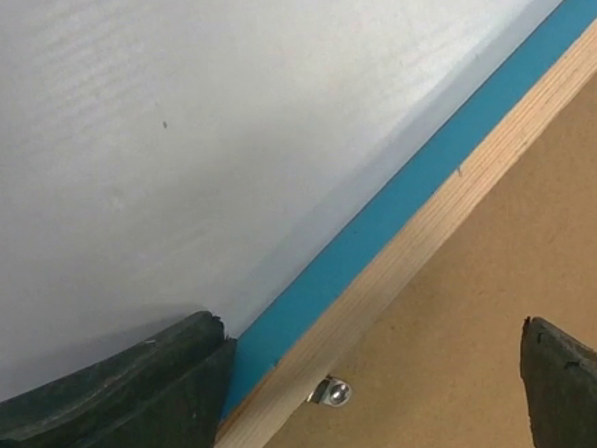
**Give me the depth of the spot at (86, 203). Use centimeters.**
13 centimeters

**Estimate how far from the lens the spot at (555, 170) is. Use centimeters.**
18 centimeters

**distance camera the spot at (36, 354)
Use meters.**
0.14 meters

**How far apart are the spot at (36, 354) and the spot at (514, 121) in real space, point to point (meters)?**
0.13 meters

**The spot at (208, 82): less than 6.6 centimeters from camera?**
no

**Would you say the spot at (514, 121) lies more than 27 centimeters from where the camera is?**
no

